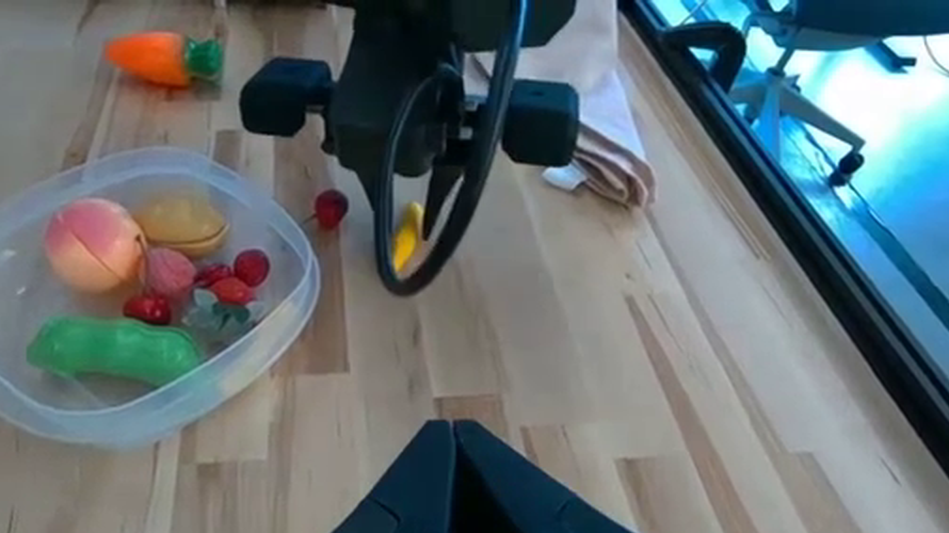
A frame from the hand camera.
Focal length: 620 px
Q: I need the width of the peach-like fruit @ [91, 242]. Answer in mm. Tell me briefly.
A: About 48 mm across.
